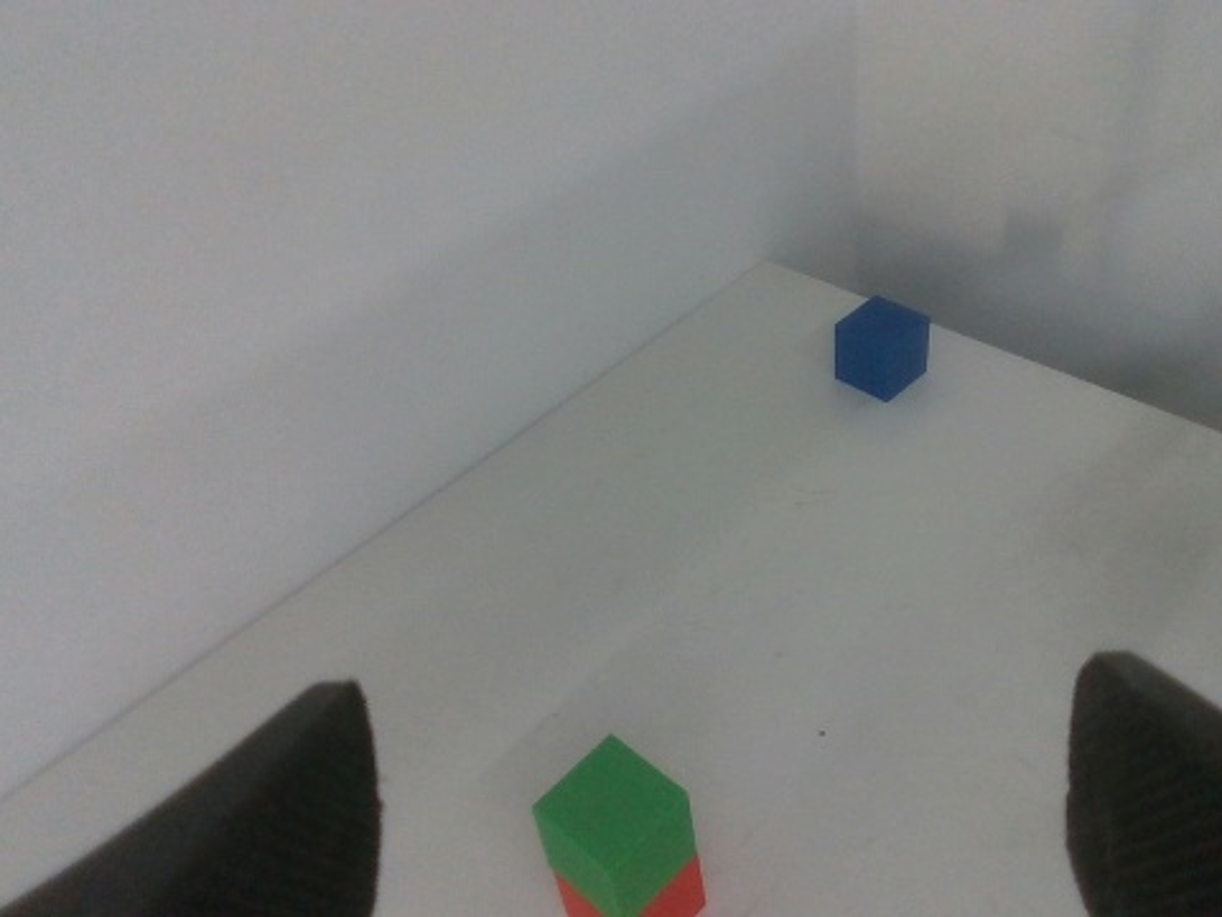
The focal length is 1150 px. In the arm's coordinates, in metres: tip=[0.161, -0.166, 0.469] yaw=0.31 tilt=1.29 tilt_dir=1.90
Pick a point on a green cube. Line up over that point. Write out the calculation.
Green cube: pixel (617, 821)
Going straight down, the gripper lands: below the picture
Gap right in the picture ≈ -0.075 m
Gap up in the picture ≈ 0.224 m
Picture right, in the arm's axes = (cos(yaw), sin(yaw)) = (cos(0.31), sin(0.31)) = (0.952, 0.305)
Picture up, in the arm's axes = (-sin(yaw), cos(yaw)) = (-0.305, 0.952)
Move = gap right * picture right + gap up * picture up = -0.075 * (0.952, 0.305) + 0.224 * (-0.305, 0.952) = (-0.140, 0.190) m
Target = tip + move = (0.161, -0.166) + (-0.140, 0.190) = (0.021, 0.024) m
Length of the move = sqrt((-0.140)^2 + 0.190^2) = 0.236 m
Already lined up (within 0.02 m)? 0.236 >= 0.02, so no
